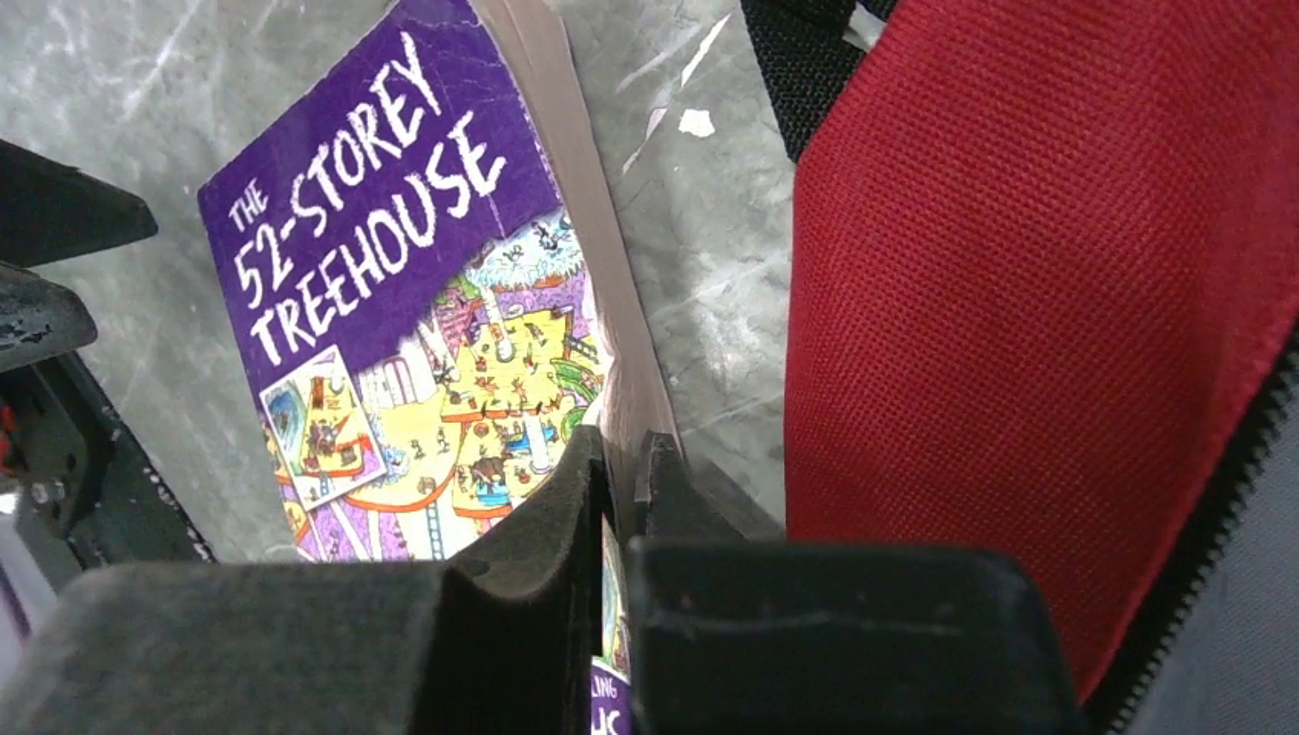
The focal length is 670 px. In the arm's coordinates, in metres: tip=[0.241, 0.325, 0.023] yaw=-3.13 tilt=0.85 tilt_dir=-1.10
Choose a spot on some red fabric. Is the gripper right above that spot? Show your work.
Red fabric: at (1043, 299)
Where the gripper would land: (672, 431)
Offset right in the image ≈ 0.075 m
Offset up in the image ≈ 0.035 m
Image right, in the arm's axes = (cos(yaw), sin(yaw)) = (cos(-3.13), sin(-3.13)) = (-1.000, -0.012)
Image up, in the arm's axes = (-sin(yaw), cos(yaw)) = (0.012, -1.000)
Move = offset right × image right + offset up × image up = 0.075 × (-1.000, -0.012) + 0.035 × (0.012, -1.000) = (-0.075, -0.036) m
New position = tip + move = (0.241, 0.325) + (-0.075, -0.036) = (0.166, 0.289) m
Distance to move = √((-0.075)² + (-0.036)²) = 0.083 m
Lined up (within 0.02 m)? 0.083 ≥ 0.02, so no
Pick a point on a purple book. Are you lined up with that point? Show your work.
Purple book: at (403, 276)
Where the gripper would land: (672, 431)
Offset right in the image ≈ -0.062 m
Offset up in the image ≈ 0.038 m
Image right, in the arm's axes = (cos(yaw), sin(yaw)) = (cos(-3.13), sin(-3.13)) = (-1.000, -0.012)
Image up, in the arm's axes = (-sin(yaw), cos(yaw)) = (0.012, -1.000)
Move = offset right × image right + offset up × image up = -0.062 × (-1.000, -0.012) + 0.038 × (0.012, -1.000) = (0.062, -0.037) m
New position = tip + move = (0.241, 0.325) + (0.062, -0.037) = (0.303, 0.288) m
Distance to move = √(0.062² + (-0.037)²) = 0.072 m
Lined up (within 0.02 m)? 0.072 ≥ 0.02, so no
